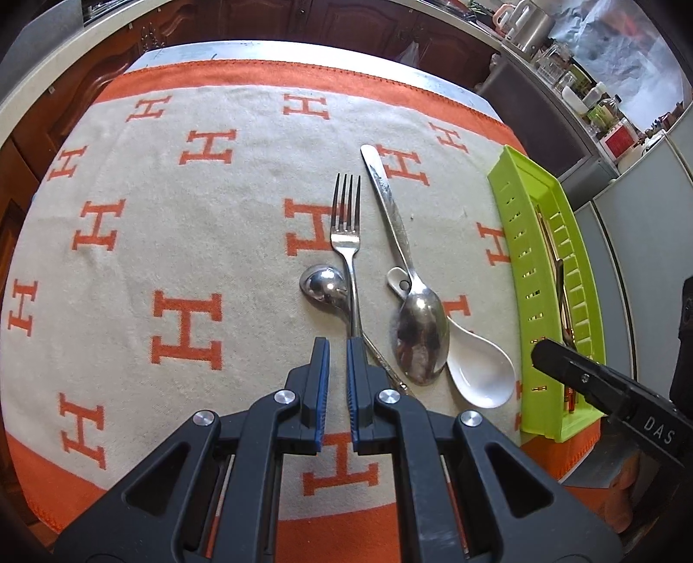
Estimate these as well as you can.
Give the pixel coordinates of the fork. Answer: (348, 243)
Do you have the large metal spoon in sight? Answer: yes
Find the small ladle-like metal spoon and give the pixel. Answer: (323, 286)
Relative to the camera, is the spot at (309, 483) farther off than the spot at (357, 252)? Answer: no
